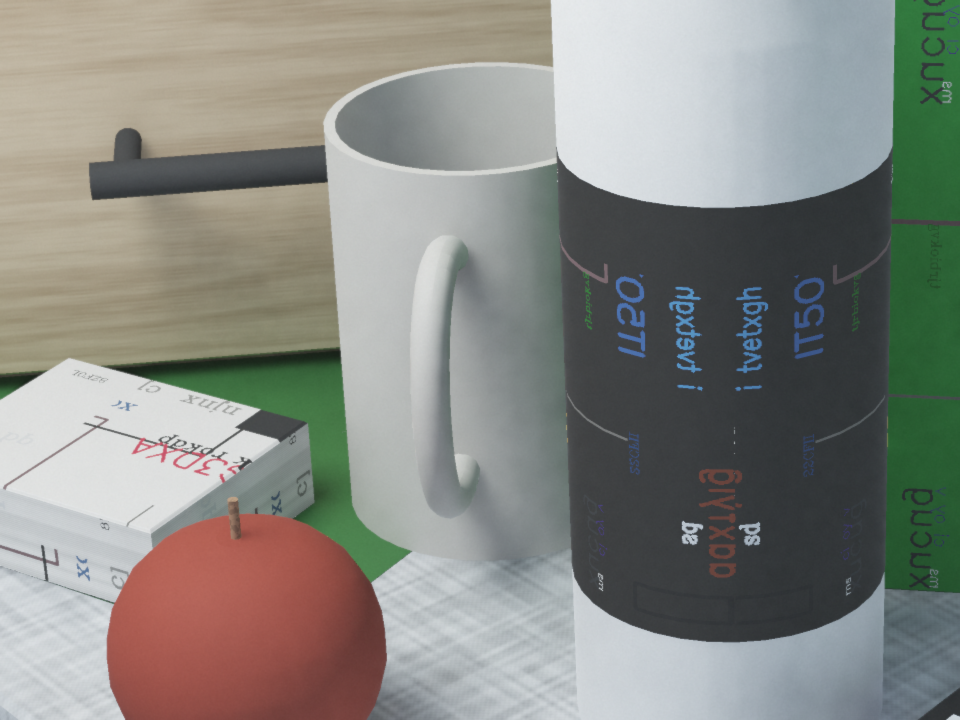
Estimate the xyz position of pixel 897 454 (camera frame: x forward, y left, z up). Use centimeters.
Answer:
(75.0, -10.8, -2.4)

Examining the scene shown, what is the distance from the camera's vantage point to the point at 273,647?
2.187 ft

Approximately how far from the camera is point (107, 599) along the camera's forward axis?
78.0cm

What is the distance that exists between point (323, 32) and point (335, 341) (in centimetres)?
10.1

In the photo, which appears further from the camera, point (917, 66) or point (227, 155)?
point (227, 155)

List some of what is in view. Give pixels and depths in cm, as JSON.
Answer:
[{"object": "mug", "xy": [456, 308], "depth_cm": 75.8}]

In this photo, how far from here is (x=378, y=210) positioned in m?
0.755

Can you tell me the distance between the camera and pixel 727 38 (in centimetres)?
60.9

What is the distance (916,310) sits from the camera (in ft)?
2.397

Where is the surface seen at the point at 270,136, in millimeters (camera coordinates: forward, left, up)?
(866, 62, 67)

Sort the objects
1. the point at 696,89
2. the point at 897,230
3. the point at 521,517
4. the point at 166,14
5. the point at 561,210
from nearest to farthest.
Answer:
the point at 696,89 < the point at 561,210 < the point at 897,230 < the point at 521,517 < the point at 166,14

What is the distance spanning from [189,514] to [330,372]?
0.135 metres

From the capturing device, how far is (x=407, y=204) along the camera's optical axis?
749 millimetres

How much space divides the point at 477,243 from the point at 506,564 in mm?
95

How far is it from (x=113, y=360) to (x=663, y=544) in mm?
278

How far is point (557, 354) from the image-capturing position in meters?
0.769

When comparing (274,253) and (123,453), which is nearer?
(123,453)

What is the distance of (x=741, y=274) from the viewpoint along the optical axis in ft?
2.075
